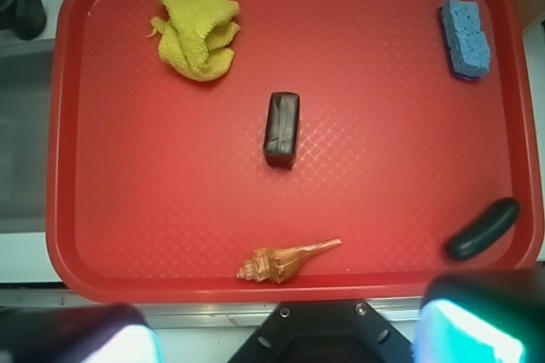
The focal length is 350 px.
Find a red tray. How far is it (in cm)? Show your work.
Pixel: (398, 250)
Edge pixels: (50, 131), (532, 120)
Size in the image = sqrt((532 - 50)^2 + (131 - 120)^2) = 482 px
Real size: about 40.1 cm
Distance from the camera = focal length * real size / size in the image = 350 * 40.1 / 482 = 29.1 cm
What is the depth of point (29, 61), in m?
0.30
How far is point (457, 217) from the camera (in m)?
0.29
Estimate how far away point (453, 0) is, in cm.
29.2
